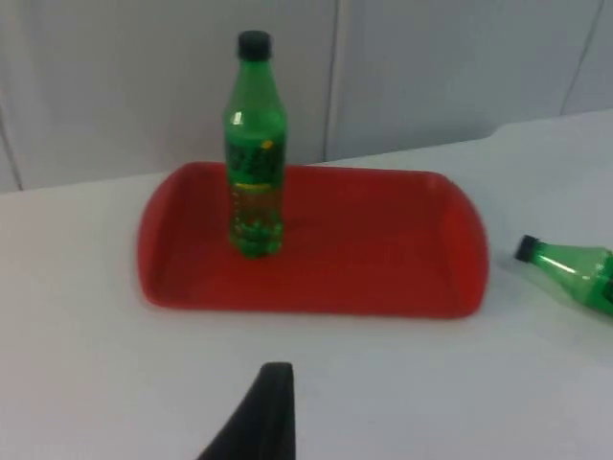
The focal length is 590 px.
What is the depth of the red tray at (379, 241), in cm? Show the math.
True size ≈ 38.1 cm
Edge pixels: (140, 233), (486, 246)
Size in pixels = √((486 - 140)² + (246 - 233)²) = 346 px
Distance = focal length · true size / size in pixels = 590 · 38.1 / 346 = 65.0 cm
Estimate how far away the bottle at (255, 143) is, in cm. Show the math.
True size ≈ 5.6 cm
Edge pixels: (226, 145), (285, 142)
Size in pixels = √((285 - 226)² + (145 - 142)²) = 59 px
Distance = focal length · true size / size in pixels = 590 · 5.6 / 59 = 56.0 cm
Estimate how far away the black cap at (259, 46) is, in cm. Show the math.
True size ≈ 2.8 cm
Edge pixels: (238, 46), (271, 46)
Size in pixels = 271 - 238 = 33 px
Distance = focal length · true size / size in pixels = 590 · 2.8 / 33 = 50.1 cm
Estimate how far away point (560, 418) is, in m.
0.527
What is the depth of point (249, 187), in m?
0.586
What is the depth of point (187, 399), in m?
0.517
